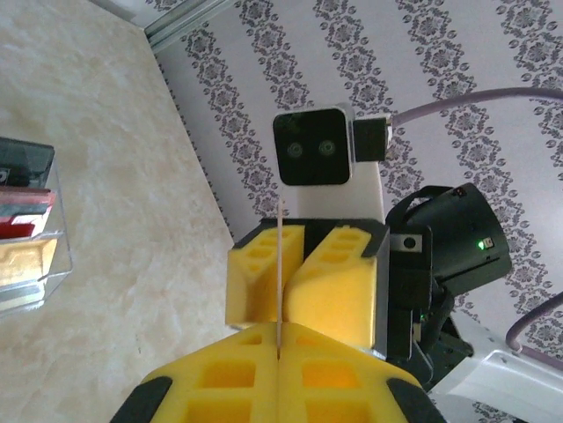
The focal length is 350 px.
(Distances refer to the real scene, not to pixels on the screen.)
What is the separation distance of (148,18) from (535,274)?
34.21 inches

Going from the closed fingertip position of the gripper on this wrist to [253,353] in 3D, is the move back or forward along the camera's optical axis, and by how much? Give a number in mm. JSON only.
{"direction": "back", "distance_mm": 21}

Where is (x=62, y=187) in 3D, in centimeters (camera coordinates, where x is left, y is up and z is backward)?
(22.5, 2.9, -36.2)

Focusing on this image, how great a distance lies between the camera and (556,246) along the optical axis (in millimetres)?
600

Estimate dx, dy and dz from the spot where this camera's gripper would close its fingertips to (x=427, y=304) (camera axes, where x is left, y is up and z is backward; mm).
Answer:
(-74, -10, -77)

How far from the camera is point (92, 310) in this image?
0.341m

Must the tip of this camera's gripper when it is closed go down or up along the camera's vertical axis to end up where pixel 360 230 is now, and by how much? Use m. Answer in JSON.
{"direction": "up", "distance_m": 0.027}

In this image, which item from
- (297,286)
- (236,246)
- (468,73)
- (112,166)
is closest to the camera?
(297,286)

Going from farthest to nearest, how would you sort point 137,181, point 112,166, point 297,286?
point 137,181
point 112,166
point 297,286

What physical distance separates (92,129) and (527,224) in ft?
2.328

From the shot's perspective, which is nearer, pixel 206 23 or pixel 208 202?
pixel 208 202

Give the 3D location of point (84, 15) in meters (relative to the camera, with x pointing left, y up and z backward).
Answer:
(0.282, 0.292, -0.503)

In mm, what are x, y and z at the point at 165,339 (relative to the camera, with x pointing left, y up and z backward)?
(133, -151, -417)

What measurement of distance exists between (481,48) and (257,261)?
642 millimetres

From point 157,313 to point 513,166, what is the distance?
0.619 metres

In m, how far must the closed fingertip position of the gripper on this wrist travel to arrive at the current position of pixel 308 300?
0.025

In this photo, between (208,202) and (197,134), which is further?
(197,134)

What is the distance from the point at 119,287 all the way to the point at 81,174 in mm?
136

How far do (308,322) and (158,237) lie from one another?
1.315 feet

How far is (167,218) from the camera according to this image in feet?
1.677

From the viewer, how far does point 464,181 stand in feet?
2.035

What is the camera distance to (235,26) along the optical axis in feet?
2.251

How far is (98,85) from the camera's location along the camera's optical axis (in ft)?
1.564

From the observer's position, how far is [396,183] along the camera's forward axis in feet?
2.140

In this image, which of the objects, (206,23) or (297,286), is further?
(206,23)

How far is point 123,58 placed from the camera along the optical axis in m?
0.558

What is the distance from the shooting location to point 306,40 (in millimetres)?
654
